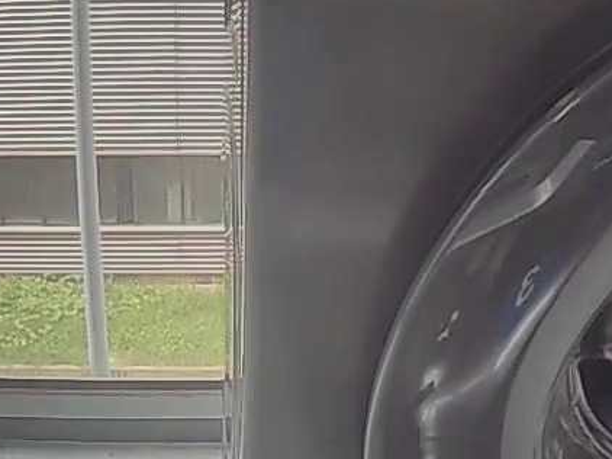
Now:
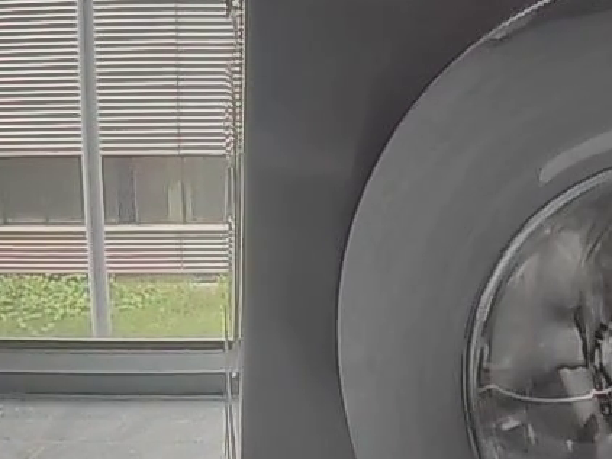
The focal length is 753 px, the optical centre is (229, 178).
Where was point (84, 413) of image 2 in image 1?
out of view
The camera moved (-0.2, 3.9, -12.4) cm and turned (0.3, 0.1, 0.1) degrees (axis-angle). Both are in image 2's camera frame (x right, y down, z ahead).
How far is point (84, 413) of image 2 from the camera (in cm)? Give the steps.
Same point in image 1: out of view, so can't triangulate
Estimated depth ≈ 115.5 cm
